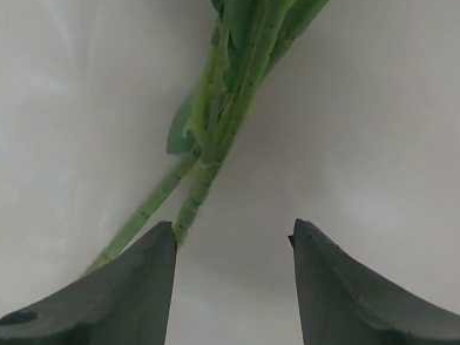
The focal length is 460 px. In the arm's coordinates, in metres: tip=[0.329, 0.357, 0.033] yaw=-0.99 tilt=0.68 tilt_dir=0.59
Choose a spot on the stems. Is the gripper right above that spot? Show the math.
Stems: pixel (214, 123)
Spot straight below the gripper: (235, 218)
Gap right in the image ~ -0.006 m
Gap up in the image ~ 0.034 m
Image right, in the arm's axes = (cos(yaw), sin(yaw)) = (cos(-0.99), sin(-0.99)) = (0.549, -0.836)
Image up, in the arm's axes = (-sin(yaw), cos(yaw)) = (0.836, 0.549)
Move = gap right * image right + gap up * image up = -0.006 * (0.549, -0.836) + 0.034 * (0.836, 0.549) = (0.025, 0.024) m
Target = tip + move = (0.329, 0.357) + (0.025, 0.024) = (0.354, 0.381) m
Distance to move = sqrt(0.025**2 + 0.024**2) = 0.035 m
Lined up (within 0.02 m)? 0.035 >= 0.02, so no
